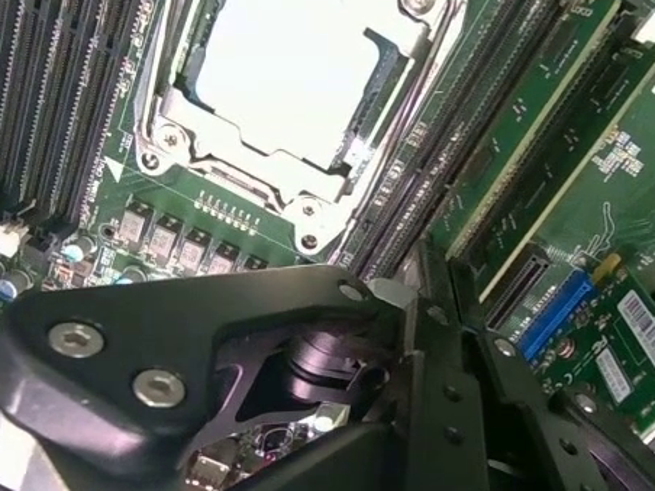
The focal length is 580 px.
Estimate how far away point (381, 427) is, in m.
0.090
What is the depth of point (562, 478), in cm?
8.7
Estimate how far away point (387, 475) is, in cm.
7.9
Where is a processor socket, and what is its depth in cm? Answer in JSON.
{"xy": [305, 65], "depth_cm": 15.9}
